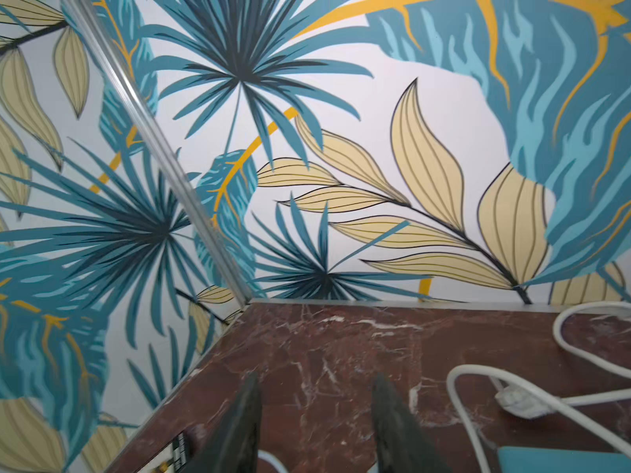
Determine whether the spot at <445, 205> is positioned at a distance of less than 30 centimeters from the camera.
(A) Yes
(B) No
(B)
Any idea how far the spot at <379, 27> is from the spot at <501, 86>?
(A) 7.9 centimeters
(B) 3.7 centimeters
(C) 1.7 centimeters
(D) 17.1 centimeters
(D)
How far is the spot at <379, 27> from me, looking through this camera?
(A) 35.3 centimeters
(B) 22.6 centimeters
(A)
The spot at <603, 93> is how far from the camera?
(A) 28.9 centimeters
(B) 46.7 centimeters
(A)
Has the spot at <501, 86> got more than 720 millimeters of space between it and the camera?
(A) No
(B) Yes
(A)
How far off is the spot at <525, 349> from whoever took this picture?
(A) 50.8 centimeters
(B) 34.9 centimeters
(B)
